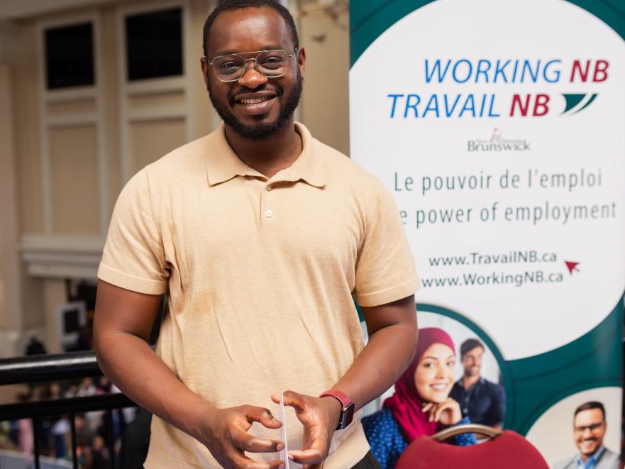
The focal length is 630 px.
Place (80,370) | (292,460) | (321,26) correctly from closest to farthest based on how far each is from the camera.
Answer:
(292,460) < (80,370) < (321,26)

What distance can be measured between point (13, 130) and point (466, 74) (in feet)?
36.0

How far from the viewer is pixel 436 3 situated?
6.22ft

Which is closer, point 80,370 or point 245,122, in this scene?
point 245,122

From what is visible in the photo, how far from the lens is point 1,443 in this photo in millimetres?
8424

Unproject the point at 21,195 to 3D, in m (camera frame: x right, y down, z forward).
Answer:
(-5.19, -0.70, 11.40)

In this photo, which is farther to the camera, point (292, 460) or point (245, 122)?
point (245, 122)

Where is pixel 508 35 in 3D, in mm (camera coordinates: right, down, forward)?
(608, -620, 1941)

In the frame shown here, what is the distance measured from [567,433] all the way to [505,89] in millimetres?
1161

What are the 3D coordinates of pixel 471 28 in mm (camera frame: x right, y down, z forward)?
(487, -631, 1918)

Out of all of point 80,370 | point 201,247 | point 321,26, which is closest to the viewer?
point 201,247

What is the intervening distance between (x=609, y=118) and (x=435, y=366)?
0.97 metres

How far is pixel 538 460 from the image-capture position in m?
1.59

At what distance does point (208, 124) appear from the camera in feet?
29.9

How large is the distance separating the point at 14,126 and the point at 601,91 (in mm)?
11186

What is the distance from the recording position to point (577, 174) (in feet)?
6.64

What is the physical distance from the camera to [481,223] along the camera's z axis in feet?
6.52

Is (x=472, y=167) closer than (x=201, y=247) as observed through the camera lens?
No

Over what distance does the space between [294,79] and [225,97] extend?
0.15 meters

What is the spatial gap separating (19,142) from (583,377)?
11247 millimetres

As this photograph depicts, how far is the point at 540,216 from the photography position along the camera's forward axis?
201 centimetres

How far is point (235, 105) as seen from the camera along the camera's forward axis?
4.17 feet

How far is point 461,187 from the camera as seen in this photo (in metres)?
1.96
